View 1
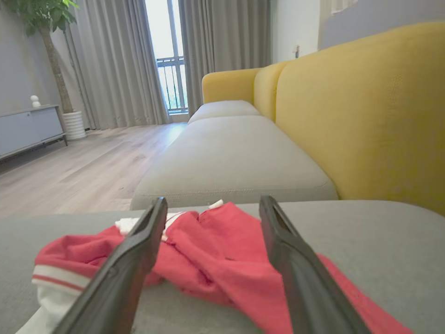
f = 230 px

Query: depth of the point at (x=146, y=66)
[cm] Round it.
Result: 341 cm.
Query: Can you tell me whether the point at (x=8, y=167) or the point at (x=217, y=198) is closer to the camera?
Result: The point at (x=217, y=198).
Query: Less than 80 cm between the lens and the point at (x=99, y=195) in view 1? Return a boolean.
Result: False
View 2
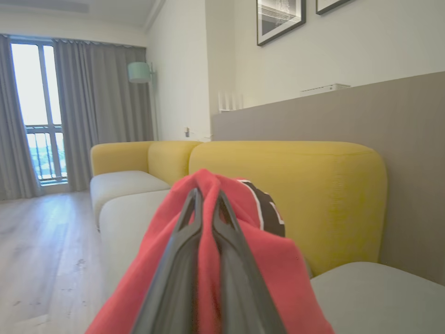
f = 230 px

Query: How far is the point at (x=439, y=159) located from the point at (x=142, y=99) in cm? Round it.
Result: 342 cm.
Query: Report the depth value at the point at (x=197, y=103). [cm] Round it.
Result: 207 cm.
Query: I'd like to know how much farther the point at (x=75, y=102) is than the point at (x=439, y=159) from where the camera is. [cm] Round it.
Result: 221 cm.
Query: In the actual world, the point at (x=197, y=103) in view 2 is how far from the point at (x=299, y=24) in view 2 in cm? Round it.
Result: 99 cm.
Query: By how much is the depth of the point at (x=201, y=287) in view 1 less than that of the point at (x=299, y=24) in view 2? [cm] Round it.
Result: 123 cm.
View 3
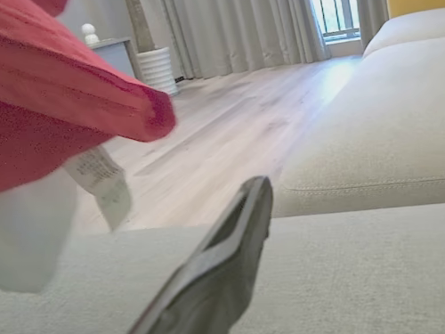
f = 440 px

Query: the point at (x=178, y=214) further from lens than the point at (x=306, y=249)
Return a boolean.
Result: True
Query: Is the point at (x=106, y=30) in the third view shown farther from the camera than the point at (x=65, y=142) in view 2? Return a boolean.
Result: True
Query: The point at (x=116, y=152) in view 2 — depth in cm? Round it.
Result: 246 cm.
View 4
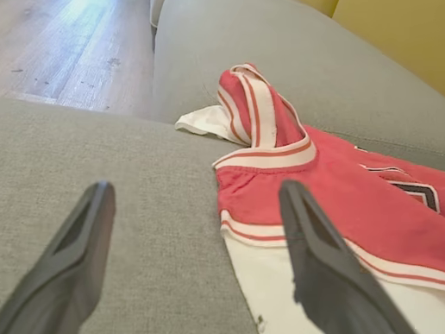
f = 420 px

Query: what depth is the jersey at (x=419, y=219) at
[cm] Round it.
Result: 27 cm.
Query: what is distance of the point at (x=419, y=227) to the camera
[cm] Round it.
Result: 26 cm.
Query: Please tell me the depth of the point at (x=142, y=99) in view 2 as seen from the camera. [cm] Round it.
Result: 339 cm.
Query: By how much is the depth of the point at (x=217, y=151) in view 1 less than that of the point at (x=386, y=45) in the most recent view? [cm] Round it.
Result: 41 cm.
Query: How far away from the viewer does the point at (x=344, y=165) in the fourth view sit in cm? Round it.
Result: 33 cm.
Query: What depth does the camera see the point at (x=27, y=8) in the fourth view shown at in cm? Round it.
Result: 175 cm.
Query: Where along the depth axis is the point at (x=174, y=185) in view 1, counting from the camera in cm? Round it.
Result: 60 cm.
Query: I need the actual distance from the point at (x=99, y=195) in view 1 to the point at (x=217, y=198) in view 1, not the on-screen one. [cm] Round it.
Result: 109 cm.
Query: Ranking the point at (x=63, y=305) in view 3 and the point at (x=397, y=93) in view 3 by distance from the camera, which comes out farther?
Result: The point at (x=397, y=93) in view 3.
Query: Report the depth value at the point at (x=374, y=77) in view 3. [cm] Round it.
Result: 100 cm.
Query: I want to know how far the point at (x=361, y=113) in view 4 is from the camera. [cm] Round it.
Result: 62 cm.
